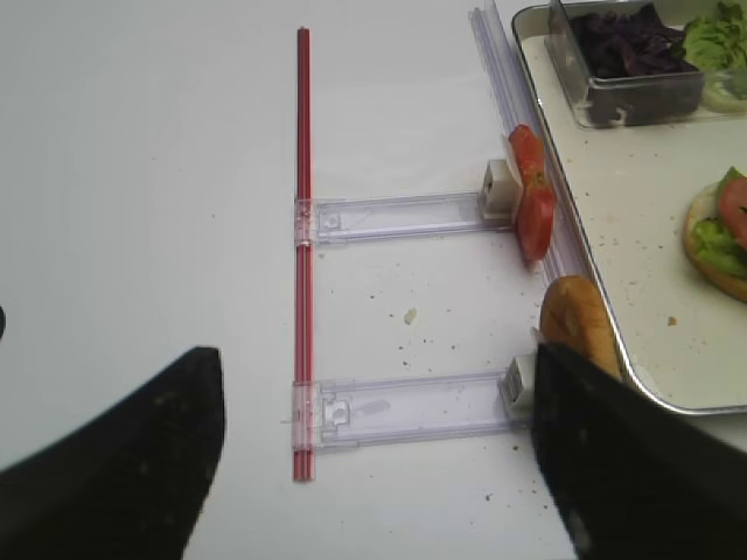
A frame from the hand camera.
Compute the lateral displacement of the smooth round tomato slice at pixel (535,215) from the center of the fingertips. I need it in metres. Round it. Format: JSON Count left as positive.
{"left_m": -0.10}
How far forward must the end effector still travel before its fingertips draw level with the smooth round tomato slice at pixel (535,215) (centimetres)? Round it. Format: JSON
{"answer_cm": 23}
